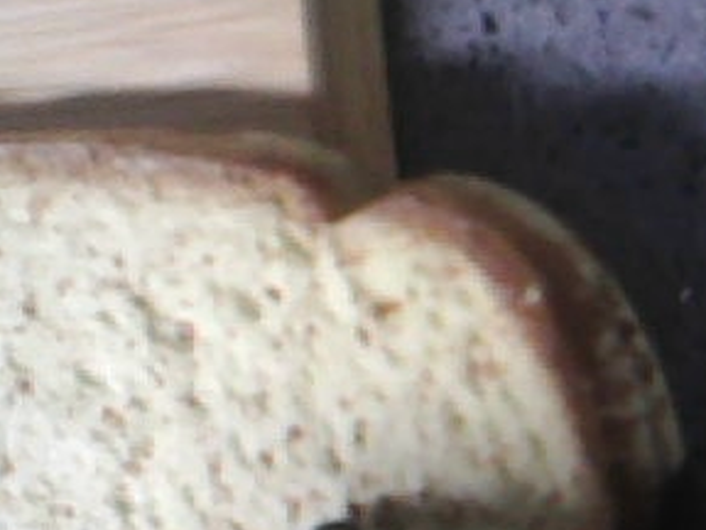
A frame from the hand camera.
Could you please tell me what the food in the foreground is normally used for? It is normally eaten, often as toast or in sandwiches.
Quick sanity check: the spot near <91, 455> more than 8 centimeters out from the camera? yes
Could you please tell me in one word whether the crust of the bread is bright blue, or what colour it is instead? Brown
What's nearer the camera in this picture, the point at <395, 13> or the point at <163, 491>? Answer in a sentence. When the point at <395, 13> and the point at <163, 491> are compared by distance to the camera, the closer is the point at <163, 491>.
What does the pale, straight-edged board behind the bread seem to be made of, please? It seems to be made of wood.
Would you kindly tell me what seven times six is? Seven times six is forty-two.
